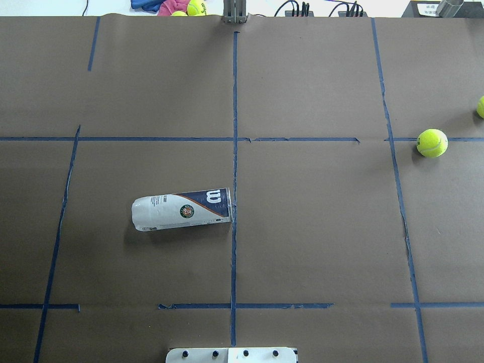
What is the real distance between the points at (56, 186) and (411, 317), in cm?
86.3
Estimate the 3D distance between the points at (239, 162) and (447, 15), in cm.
80.1
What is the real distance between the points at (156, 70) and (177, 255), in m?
0.52
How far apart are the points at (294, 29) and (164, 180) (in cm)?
57.9
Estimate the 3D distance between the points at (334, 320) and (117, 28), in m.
0.96
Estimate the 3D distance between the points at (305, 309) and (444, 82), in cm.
72.1
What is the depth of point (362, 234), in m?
0.82
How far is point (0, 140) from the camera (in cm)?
88.9
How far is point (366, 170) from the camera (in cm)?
86.9
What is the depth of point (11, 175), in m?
0.86
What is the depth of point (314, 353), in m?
0.72
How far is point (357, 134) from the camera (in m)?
0.91
